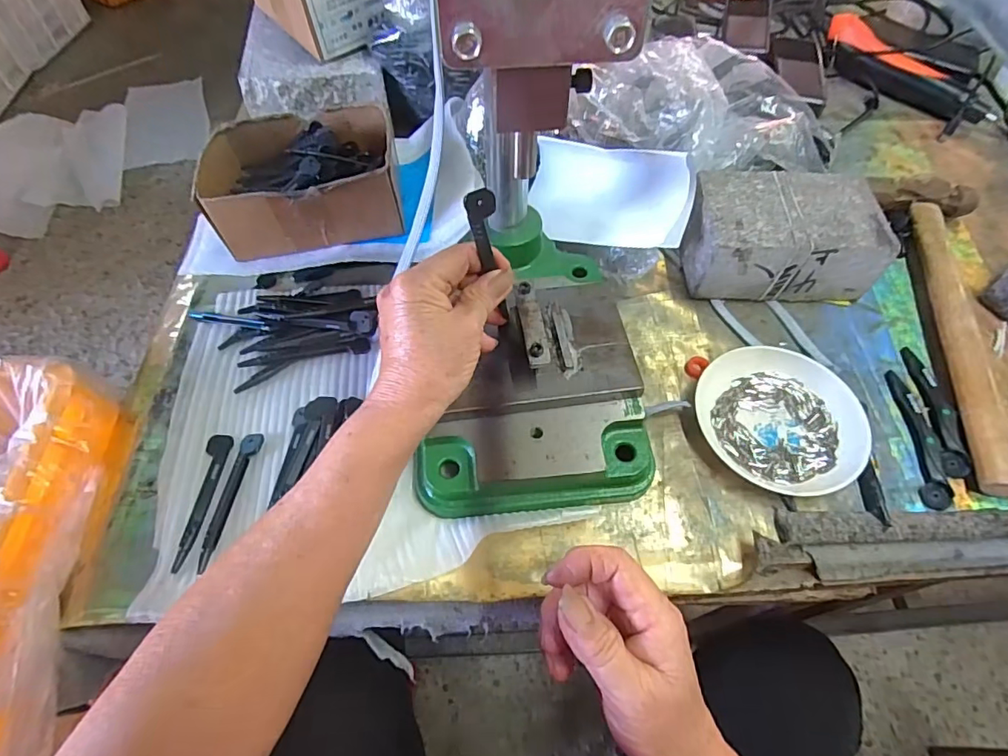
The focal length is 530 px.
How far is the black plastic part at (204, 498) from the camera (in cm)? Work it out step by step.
Edge pixels: (224, 434), (170, 572)
Actual size ≈ 10.1 cm
Apparent size = sqrt((224 - 170)^2 + (572 - 434)^2) = 148 px
Distance from the camera = focal length * actual size / apparent size = 530 * 10.1 / 148 = 36.2 cm
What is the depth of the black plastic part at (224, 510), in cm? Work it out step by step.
Edge pixels: (258, 433), (196, 571)
Actual size ≈ 10.3 cm
Apparent size = sqrt((258 - 196)^2 + (571 - 433)^2) = 151 px
Distance from the camera = focal length * actual size / apparent size = 530 * 10.3 / 151 = 36.2 cm
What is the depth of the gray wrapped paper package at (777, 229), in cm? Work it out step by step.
Edge pixels: (682, 238), (900, 245)
Actual size ≈ 19.2 cm
Apparent size = sqrt((900 - 682)^2 + (245 - 238)^2) = 218 px
Distance from the camera = focal length * actual size / apparent size = 530 * 19.2 / 218 = 46.7 cm
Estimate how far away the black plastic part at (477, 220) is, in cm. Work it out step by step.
Edge pixels: (479, 189), (505, 322)
Actual size ≈ 8.0 cm
Apparent size = sqrt((505 - 479)^2 + (322 - 189)^2) = 136 px
Distance from the camera = focal length * actual size / apparent size = 530 * 8.0 / 136 = 31.2 cm
